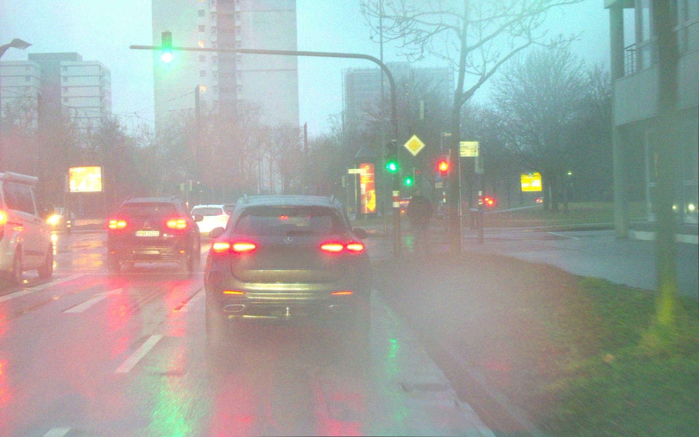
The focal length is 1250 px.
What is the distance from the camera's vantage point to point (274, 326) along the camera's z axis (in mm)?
13008

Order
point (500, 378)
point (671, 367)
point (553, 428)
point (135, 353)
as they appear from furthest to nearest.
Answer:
point (135, 353)
point (500, 378)
point (671, 367)
point (553, 428)

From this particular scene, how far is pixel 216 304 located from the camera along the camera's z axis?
1301 centimetres

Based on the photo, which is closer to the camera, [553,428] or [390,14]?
[553,428]

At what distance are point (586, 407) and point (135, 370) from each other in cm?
502

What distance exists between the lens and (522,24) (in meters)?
22.5

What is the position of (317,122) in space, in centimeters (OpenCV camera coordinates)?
(-31, -95, 1302)

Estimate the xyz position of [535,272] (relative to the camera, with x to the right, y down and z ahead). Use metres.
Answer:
(2.98, 0.91, 19.70)

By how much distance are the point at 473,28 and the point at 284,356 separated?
10607 millimetres

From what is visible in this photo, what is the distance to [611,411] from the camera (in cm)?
786

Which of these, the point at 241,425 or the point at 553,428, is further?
the point at 241,425

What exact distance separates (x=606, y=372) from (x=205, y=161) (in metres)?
5.23

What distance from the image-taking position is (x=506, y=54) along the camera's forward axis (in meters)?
23.4

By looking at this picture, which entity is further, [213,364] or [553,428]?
[213,364]

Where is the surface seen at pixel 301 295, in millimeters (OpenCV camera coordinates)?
(-480, 839, 12998)

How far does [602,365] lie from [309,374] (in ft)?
14.1

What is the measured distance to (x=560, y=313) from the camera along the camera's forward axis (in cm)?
1335

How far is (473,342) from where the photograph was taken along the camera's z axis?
1259 cm

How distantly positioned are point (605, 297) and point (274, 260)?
4.24m

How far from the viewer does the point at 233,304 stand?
1301cm

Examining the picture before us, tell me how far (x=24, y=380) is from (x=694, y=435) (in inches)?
677

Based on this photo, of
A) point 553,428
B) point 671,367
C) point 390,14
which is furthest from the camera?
point 390,14

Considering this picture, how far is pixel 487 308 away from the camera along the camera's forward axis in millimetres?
14999
